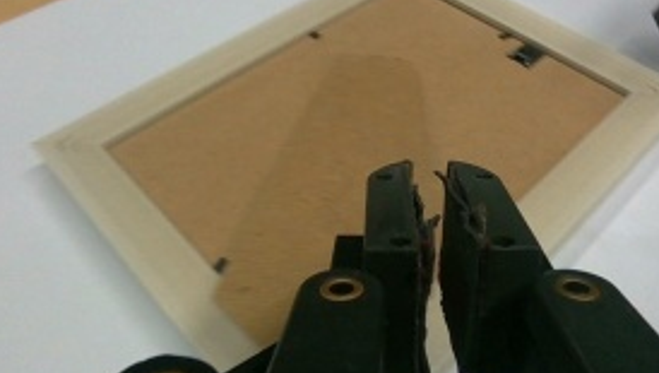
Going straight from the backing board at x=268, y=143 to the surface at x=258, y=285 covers 74 mm.
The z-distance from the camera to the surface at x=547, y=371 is 68 mm.
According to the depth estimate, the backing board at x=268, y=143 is 251 mm from the camera.
